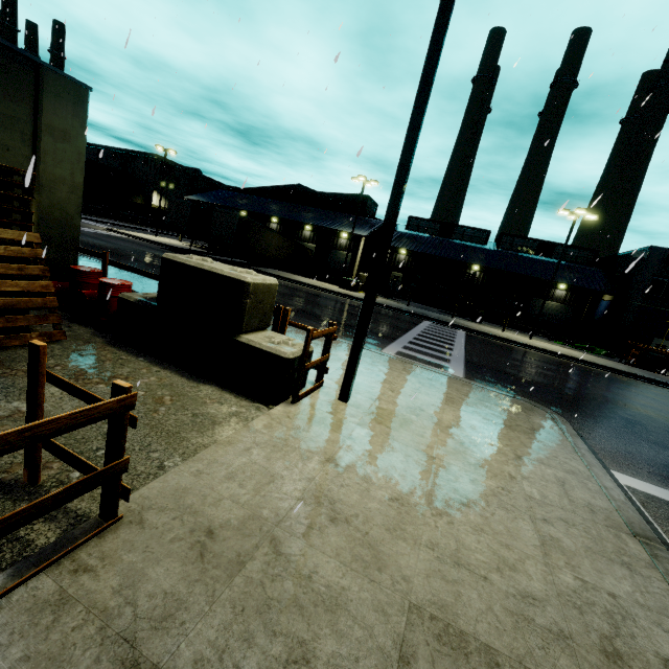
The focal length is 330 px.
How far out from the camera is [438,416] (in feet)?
21.4

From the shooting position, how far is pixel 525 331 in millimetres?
35188

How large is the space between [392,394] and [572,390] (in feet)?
33.0

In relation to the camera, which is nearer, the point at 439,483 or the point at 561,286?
the point at 439,483

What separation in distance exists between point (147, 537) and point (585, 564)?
4.28 m

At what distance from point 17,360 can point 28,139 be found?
5422mm

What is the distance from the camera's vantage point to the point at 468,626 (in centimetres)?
256

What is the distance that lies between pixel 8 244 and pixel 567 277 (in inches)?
1627

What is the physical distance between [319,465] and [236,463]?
38.6 inches

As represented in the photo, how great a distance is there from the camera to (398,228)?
47.6 meters

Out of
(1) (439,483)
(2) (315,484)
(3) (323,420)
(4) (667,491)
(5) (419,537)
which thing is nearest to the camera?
(5) (419,537)

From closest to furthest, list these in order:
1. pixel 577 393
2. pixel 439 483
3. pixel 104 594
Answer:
pixel 104 594, pixel 439 483, pixel 577 393

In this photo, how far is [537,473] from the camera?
523cm

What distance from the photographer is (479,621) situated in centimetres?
262

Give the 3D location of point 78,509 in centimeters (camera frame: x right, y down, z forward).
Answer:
(-222, 152, 291)

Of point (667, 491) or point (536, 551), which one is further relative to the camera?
point (667, 491)

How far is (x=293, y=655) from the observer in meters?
2.11

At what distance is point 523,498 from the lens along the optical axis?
4453 millimetres

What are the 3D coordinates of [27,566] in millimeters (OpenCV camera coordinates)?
(-2062, 1556, 2248)

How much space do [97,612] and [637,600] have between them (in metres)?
4.60

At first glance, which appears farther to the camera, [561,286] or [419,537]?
[561,286]

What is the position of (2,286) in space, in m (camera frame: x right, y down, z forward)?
(-5.34, -0.77, 5.38)

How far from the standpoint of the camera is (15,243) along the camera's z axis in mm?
5812
